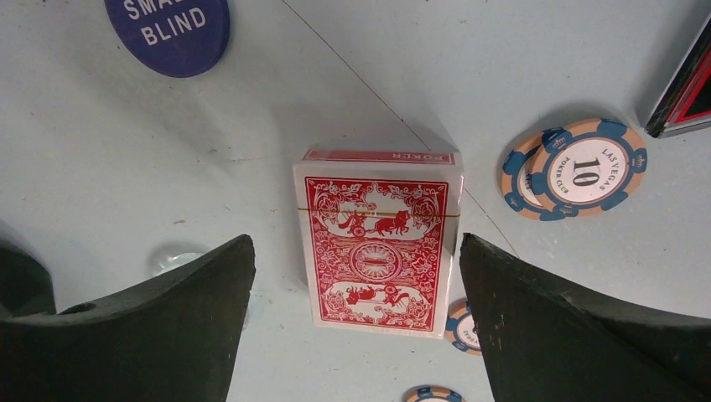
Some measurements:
> The distance from the gripper fingertips to the blue disc near (173,31) is what?
10.8 centimeters
> The distance from the gripper fingertips to the red card deck near (376,197) is what?
2.3 centimeters
